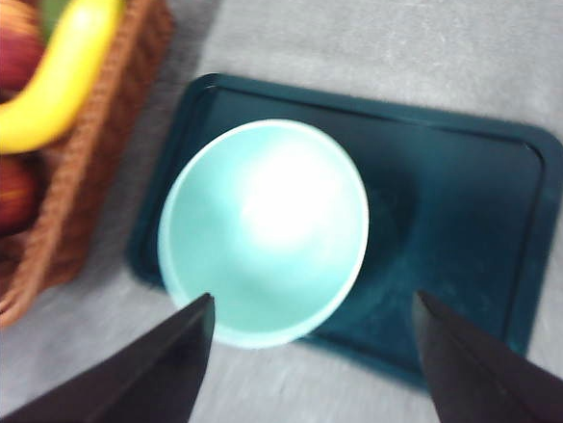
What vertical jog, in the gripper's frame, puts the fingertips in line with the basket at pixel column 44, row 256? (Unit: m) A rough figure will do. 0.06 m down.
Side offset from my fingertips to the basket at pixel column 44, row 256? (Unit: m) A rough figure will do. 0.17 m left.
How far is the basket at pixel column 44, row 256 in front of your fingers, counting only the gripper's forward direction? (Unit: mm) 138 mm.
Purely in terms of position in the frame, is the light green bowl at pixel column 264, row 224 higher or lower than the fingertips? Higher.
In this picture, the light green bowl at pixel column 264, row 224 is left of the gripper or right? Left.
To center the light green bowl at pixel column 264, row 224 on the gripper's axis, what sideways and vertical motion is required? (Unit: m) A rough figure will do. 0.03 m left, 0.05 m down.
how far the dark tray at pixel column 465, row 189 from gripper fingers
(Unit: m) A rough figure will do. 0.17 m.
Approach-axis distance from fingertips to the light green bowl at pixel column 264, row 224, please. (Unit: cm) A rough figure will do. 17 cm.
